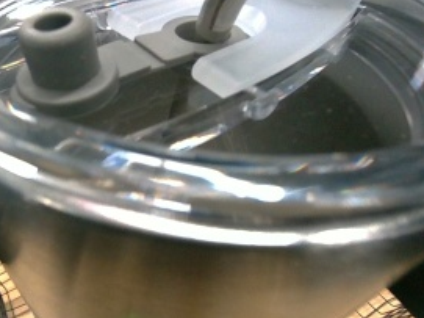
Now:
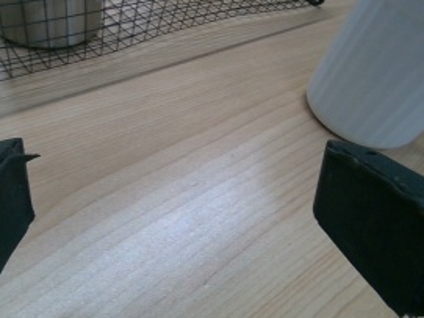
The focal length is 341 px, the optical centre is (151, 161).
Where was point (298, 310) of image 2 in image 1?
out of view
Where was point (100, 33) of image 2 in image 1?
out of view
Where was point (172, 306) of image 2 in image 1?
out of view
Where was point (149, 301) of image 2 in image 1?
out of view
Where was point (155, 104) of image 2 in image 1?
out of view
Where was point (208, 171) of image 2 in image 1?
out of view
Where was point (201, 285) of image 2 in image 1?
out of view
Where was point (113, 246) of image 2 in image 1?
out of view
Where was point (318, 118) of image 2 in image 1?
out of view
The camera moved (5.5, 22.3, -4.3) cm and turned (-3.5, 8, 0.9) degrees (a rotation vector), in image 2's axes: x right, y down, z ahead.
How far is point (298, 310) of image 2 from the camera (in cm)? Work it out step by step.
In image 1: out of view, so can't triangulate
Depth by eye ~ 15.9 cm
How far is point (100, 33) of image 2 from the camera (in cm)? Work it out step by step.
In image 1: out of view, so can't triangulate
Depth by eye ~ 27.7 cm
